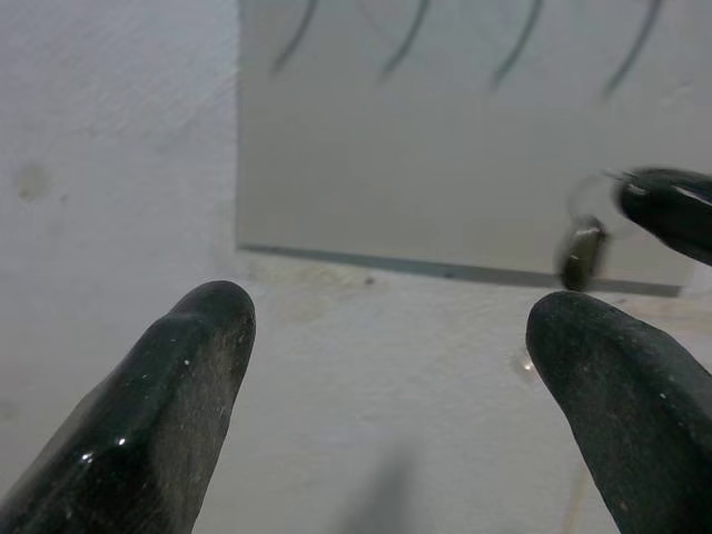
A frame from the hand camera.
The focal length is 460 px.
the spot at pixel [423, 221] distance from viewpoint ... 11.4 in.
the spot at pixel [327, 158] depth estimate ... 11.1 in.
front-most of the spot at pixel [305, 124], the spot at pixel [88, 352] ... The spot at pixel [305, 124].
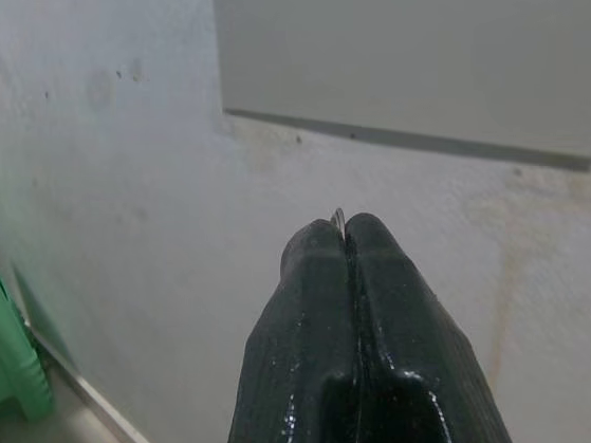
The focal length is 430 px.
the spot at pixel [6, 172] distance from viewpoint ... 35.4 in.
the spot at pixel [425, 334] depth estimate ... 2.4 in.
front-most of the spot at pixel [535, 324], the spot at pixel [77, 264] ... The spot at pixel [535, 324].
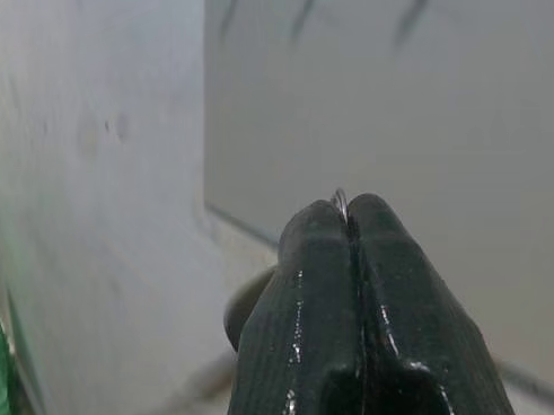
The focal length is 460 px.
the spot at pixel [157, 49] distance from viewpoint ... 13.0 in.
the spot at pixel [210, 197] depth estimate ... 12.2 in.
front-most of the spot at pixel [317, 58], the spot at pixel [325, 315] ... The spot at pixel [325, 315].
